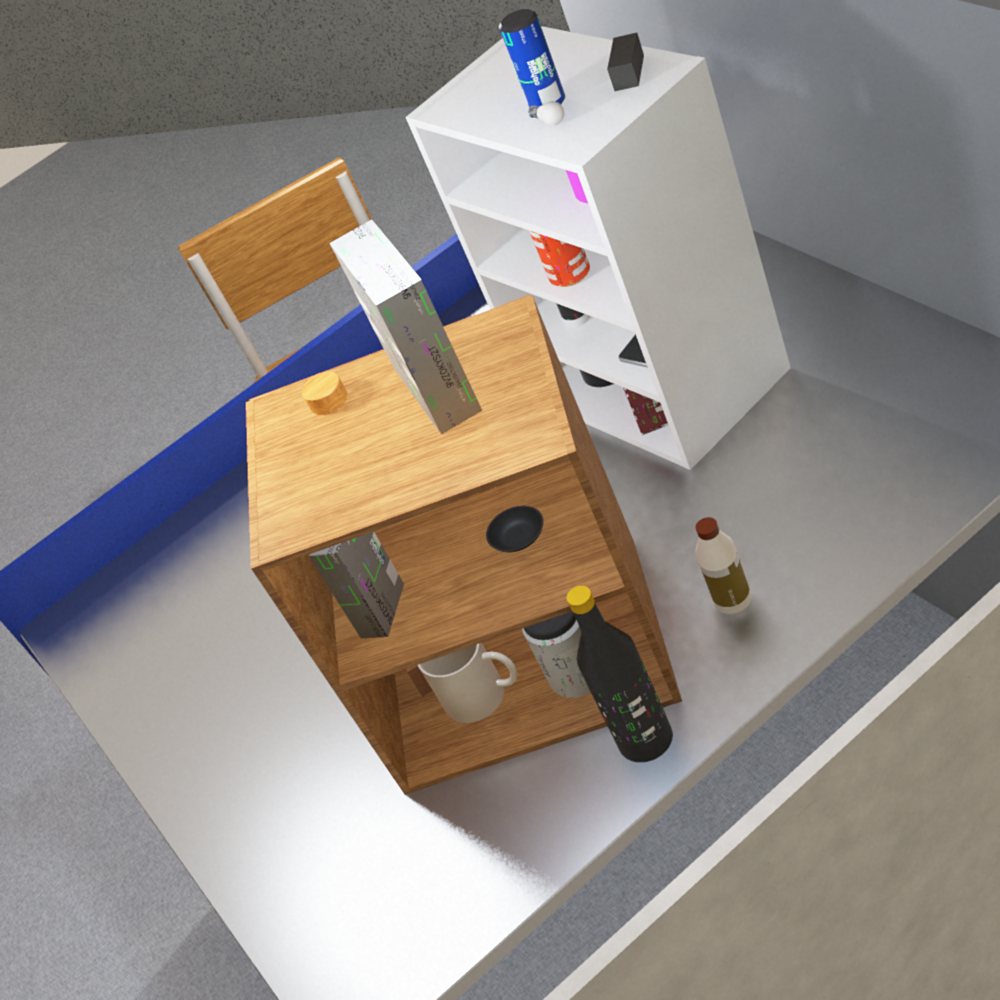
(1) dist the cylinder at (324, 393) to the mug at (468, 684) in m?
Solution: roughly 0.46 meters
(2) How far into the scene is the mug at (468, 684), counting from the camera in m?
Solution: I'd estimate 2.08 meters.
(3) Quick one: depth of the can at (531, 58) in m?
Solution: Close to 2.03 meters.
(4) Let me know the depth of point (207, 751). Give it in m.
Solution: Around 2.28 meters.
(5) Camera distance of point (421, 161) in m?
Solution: The camera is 5.02 meters from point (421, 161).
